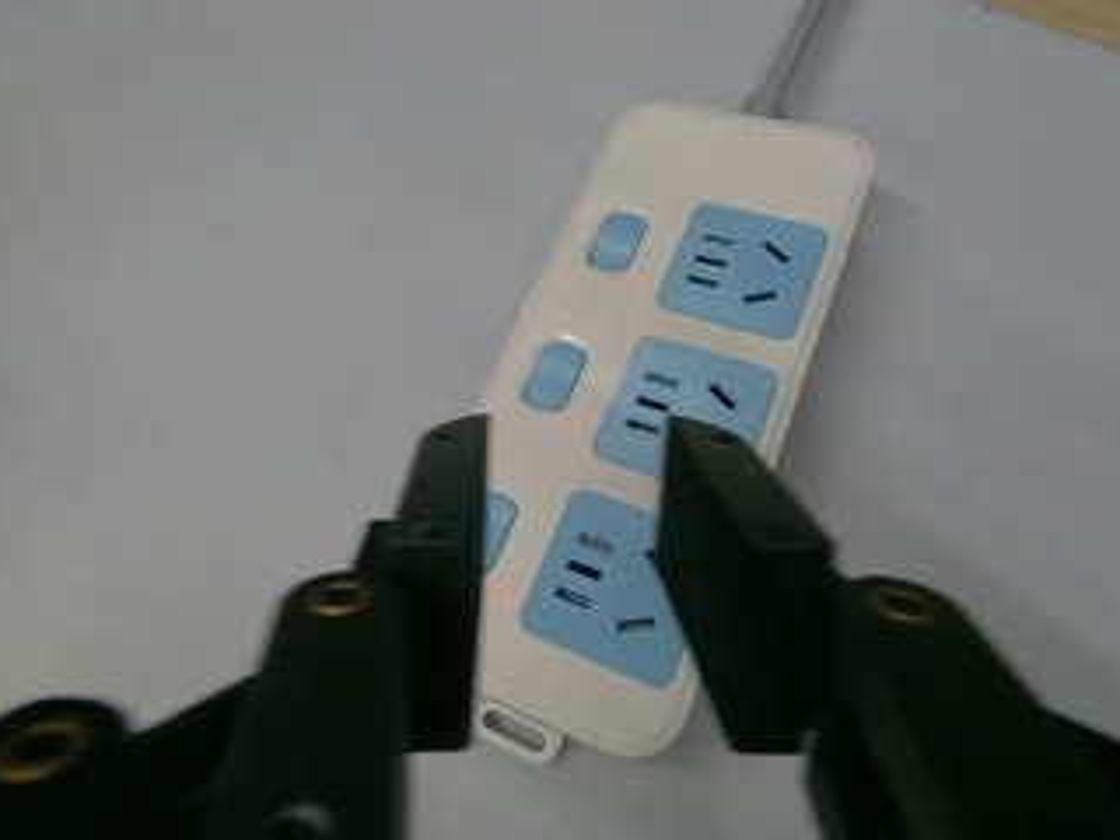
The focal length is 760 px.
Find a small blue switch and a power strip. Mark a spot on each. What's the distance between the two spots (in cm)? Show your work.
Small blue switch: pixel (621, 232), depth: about 20.0 cm
Power strip: pixel (666, 327), depth: about 18.5 cm
Offset across the image: about 2.8 cm
Depth offset = 20.0 - 18.5 = 1.5 cm
Distance = sqrt(offset across the image^2 + depth offset^2) = sqrt(2.8^2 + 1.5^2) = 3.2 cm
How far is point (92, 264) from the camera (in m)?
0.28
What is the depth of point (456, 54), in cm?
28.3
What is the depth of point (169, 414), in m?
0.24
